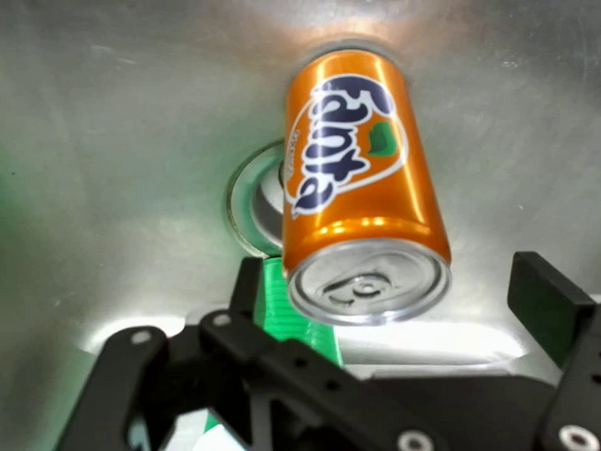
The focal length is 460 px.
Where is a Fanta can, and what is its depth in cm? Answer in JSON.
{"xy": [359, 163], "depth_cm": 15.1}
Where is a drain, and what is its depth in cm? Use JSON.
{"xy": [256, 201], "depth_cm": 28.1}
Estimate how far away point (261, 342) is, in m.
0.10
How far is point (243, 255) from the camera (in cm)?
30.6
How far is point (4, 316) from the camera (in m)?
0.25
